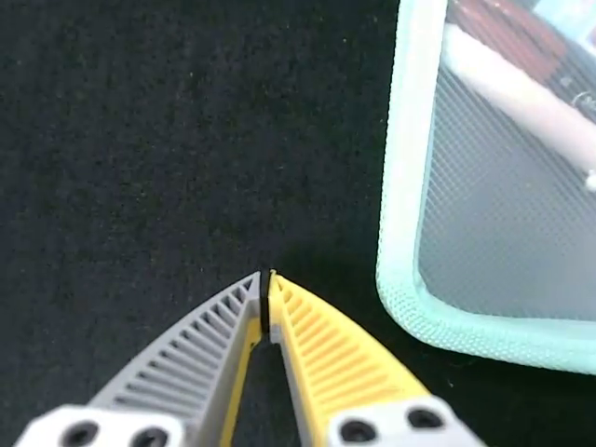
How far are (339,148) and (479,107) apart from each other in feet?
0.153

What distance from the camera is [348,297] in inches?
5.40

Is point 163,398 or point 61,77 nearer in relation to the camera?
point 163,398

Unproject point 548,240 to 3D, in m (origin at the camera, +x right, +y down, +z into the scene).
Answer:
(0.082, 0.007, 0.134)

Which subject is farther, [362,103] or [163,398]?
[362,103]

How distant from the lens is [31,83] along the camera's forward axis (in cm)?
14.8

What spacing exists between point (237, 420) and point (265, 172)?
3.16 inches

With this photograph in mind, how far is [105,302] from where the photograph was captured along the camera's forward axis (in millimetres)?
140

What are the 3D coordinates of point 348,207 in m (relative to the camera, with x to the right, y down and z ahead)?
(0.020, -0.004, 0.140)

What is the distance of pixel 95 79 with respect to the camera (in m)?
0.148

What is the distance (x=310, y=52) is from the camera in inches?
5.75

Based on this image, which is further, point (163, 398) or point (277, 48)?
point (277, 48)

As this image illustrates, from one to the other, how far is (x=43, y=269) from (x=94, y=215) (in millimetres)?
24

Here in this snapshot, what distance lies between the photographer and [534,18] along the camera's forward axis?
0.435ft

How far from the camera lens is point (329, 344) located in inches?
3.84

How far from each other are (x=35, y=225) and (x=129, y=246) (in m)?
0.033

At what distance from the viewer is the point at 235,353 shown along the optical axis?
99 mm

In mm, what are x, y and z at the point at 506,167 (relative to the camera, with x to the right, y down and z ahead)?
(71, -17, 137)

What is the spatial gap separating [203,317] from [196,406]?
0.030m

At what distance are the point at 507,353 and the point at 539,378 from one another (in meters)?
0.023

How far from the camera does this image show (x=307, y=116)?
14.4 cm
